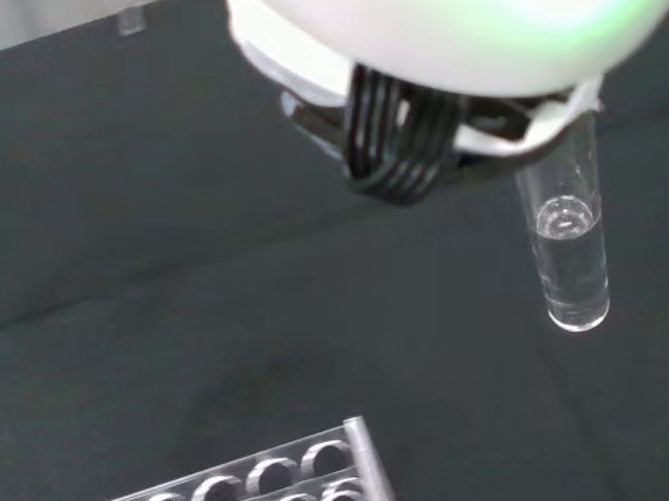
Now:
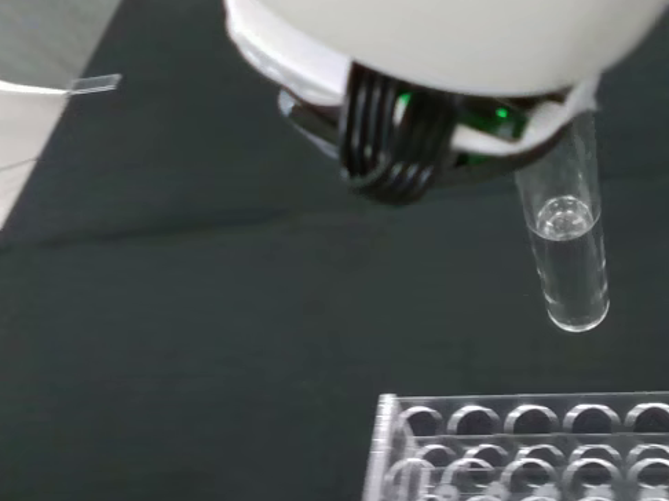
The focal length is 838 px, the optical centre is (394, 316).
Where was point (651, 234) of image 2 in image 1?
[120, 346]
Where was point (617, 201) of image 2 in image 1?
[89, 320]
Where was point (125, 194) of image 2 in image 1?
out of view
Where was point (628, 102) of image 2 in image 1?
[99, 221]
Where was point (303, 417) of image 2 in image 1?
out of view
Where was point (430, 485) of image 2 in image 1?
out of view
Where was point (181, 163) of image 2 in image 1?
out of view
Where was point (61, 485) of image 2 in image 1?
out of view
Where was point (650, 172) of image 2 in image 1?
[119, 286]
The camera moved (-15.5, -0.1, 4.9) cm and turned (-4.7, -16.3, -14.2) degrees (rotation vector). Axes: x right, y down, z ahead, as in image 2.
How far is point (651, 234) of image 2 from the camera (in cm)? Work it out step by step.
Same point in image 1: (120, 346)
Lens distortion: small
With the camera's turn undone = (120, 346) rotated by (4.7, 16.3, 14.2) degrees = (374, 241)
Shift in x = 374 - 651 = -277 px
Pixels from centre = 374 - 394 = -20 px
Depth = (focal length * move right - pixels from centre * move ahead) / shift = (838 * (-15.5) - (-20) * 4.9) / (-277) = (-12989 - (-98)) / (-277) = -12891 / (-277) = 46.5 cm
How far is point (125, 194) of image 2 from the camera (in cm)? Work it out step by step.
Same point in image 1: out of view, so can't triangulate
Depth by eye ~ 60.9 cm
